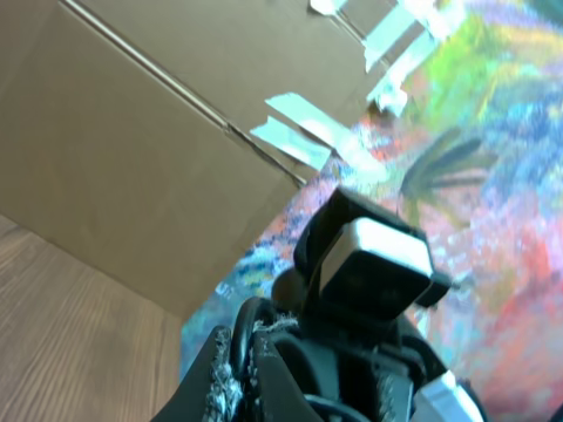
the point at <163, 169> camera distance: 31.2in
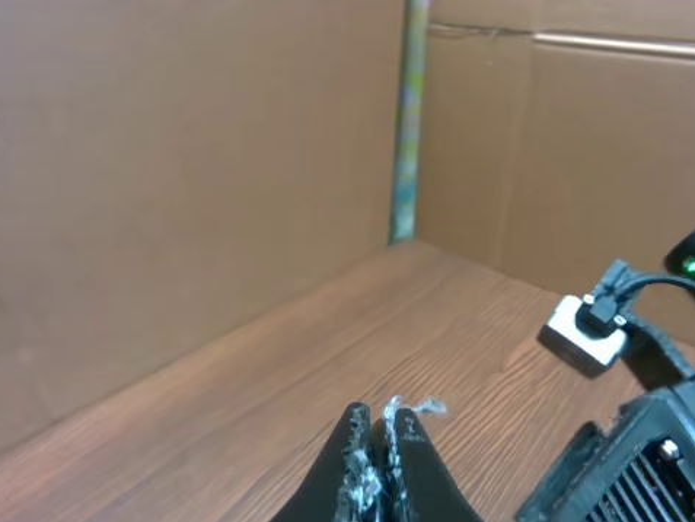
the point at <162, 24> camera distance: 21.7in
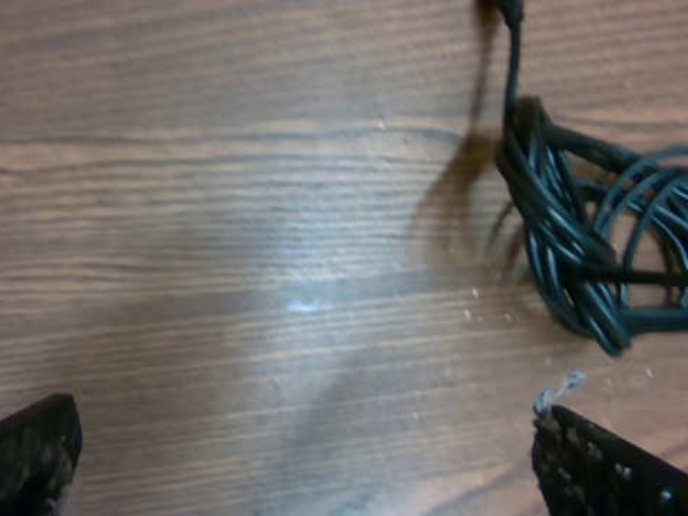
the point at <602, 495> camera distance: 3.0in
